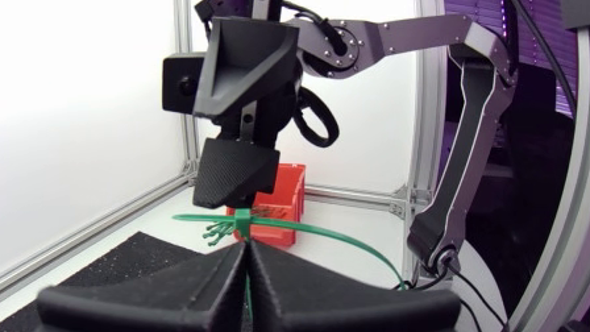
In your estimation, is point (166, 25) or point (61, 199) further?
point (166, 25)

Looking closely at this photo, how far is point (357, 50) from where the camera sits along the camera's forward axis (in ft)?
0.877

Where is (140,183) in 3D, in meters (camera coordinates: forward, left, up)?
(0.791, 0.451, -0.053)

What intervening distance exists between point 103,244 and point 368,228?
0.651 m

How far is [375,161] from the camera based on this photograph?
31.85 inches

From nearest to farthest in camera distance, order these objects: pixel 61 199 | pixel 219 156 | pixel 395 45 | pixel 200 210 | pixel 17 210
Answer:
pixel 219 156, pixel 395 45, pixel 17 210, pixel 61 199, pixel 200 210

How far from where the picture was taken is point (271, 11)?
0.517 ft

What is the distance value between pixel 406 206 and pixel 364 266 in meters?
0.253

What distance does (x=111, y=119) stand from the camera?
2.175ft

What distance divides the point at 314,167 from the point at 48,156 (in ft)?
2.325

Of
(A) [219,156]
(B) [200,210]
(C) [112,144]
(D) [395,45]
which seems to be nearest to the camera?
(A) [219,156]

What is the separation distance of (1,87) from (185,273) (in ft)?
2.129

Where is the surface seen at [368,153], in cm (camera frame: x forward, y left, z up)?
(81.1, -20.3, 3.4)

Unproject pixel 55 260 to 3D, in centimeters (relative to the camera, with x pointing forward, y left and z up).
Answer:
(48.3, 52.2, -21.6)

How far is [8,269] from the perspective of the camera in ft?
1.247

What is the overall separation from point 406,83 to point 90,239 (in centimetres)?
88.6

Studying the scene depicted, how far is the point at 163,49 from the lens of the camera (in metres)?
0.808

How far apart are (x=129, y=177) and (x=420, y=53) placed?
83.3cm

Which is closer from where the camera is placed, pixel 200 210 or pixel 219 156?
pixel 219 156

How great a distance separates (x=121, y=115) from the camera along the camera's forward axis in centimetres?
69.5

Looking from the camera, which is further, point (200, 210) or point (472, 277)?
point (200, 210)

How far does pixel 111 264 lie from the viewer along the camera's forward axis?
1.663 feet

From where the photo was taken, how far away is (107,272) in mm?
482
